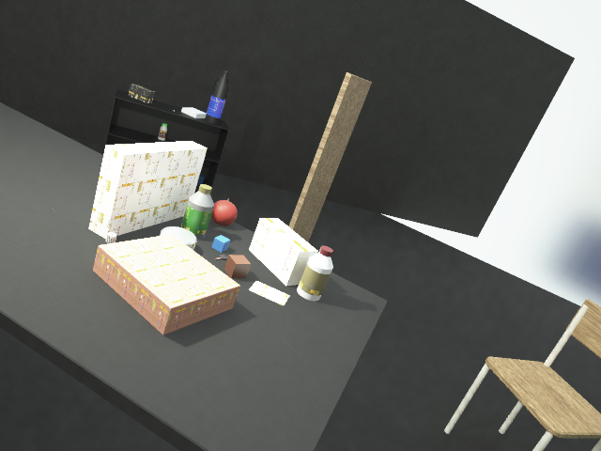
(1) the box seen at 165,281 vs the spot at 141,185, which is further away
Solution: spot at 141,185
(2) How far would I have to move to get from the box seen at 165,281 to the card seen at 269,292 in a straight line in m? Just the number.
Solution: 0.276
(3) please estimate depth for the cube seen at 237,266
Measure in m. Just the number.
Solution: 1.004
(4) How distant is the cube seen at 237,266 from the spot at 8,308 in m? Just the number.
Solution: 0.441
(5) Give the depth of the card seen at 269,292 relative to the camera. Measure in m. Just the number.
Solution: 1.014
(6) Quick one: depth of the spot at 416,411 in m? Just the number.
Solution: 2.284
(7) Depth estimate for the spot at 197,309, please. Measure in m. Just the number.
Solution: 0.805
(8) From where this photo was taken, how far away is the spot at 240,258 in m? Just the number.
Solution: 1.029
